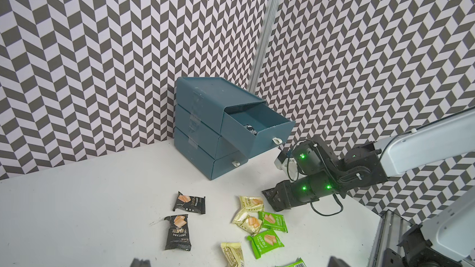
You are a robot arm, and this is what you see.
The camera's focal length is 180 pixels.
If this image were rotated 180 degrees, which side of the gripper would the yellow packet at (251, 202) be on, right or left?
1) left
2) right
1
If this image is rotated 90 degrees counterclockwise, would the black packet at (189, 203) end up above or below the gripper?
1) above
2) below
2
